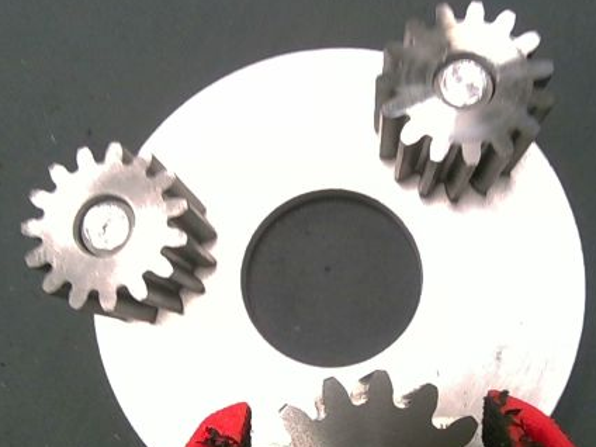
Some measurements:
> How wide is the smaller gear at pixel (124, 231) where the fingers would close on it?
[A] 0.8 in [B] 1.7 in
B
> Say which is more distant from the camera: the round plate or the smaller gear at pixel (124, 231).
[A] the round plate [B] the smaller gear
A
